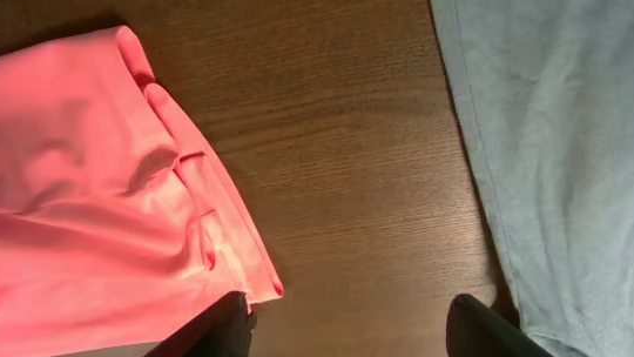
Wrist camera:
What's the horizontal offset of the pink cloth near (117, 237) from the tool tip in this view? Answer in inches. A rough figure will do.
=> Should be 6 in to the left.
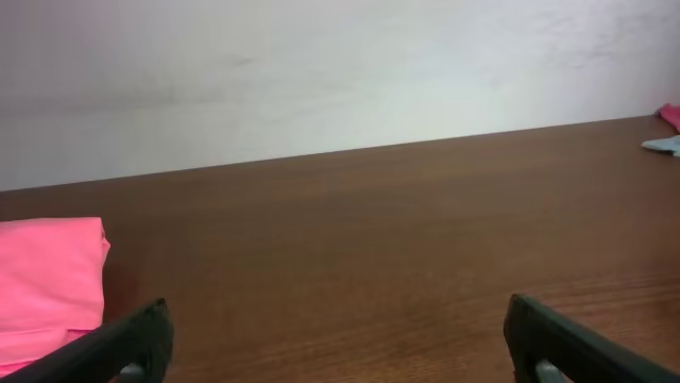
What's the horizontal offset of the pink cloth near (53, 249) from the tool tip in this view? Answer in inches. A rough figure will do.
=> Should be 11 in to the left.
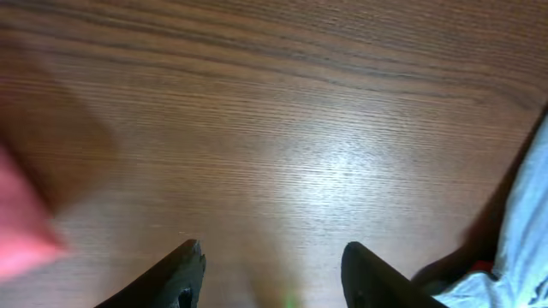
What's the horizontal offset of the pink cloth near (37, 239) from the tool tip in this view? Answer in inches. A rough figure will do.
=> Should be 7 in to the left.
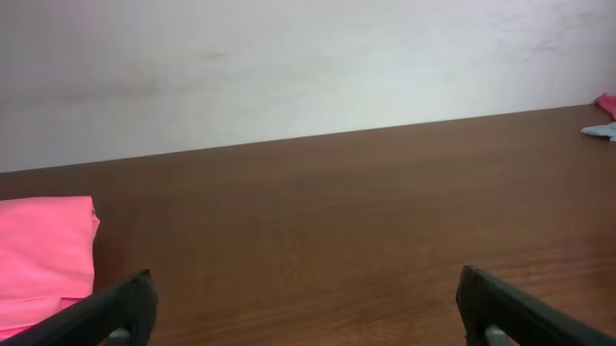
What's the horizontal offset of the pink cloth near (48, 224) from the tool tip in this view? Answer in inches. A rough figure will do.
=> Should be 11 in to the left.
